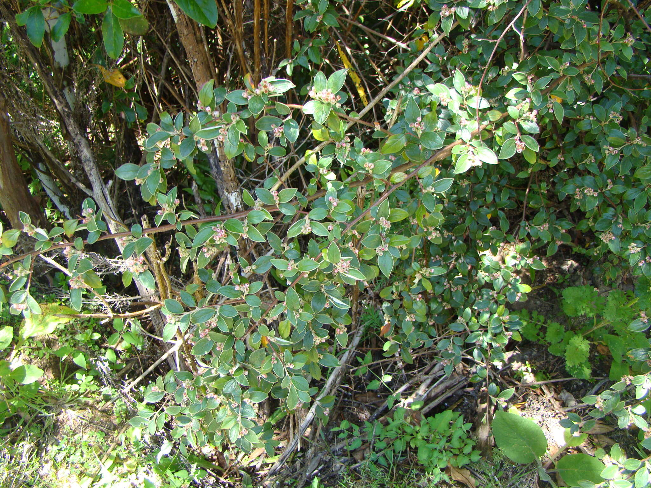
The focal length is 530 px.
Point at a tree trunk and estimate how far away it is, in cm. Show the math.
Position in the image: (85, 163)
Edges: (4, 11), (179, 363)
Apparent size = √((179 − 4)² + (363 − 11)²) = 393 px
Physical size ≈ 51.9 cm
Depth = focal length × physical size / apparent size = 530 × 51.9 / 393 = 70.0 cm
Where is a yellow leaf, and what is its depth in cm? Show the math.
Position in the image: (353, 74)
Edges: (336, 42), (368, 104)
Apparent size = √((368 − 336)² + (104 − 42)²) = 70 px
Physical size ≈ 9.0 cm
Depth = focal length × physical size / apparent size = 530 × 9.0 / 70 = 68.1 cm
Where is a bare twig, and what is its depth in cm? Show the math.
Position in the image: (323, 394)
Edges: (265, 478), (364, 327)
Apparent size = √((364 − 265)² + (478 − 327)²) = 181 px
Physical size ≈ 24.4 cm
Depth = focal length × physical size / apparent size = 530 × 24.4 / 181 = 71.4 cm
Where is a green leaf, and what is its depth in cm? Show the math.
Position in the image: (518, 437)
Edges: (494, 417), (541, 455)
Apparent size = √((541 − 494)² + (455 − 417)²) = 60 px
Physical size ≈ 7.2 cm
Depth = focal length × physical size / apparent size = 530 × 7.2 / 60 = 63.6 cm
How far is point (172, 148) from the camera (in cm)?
46.6
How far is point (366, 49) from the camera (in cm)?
74.5
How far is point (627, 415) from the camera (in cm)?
52.4
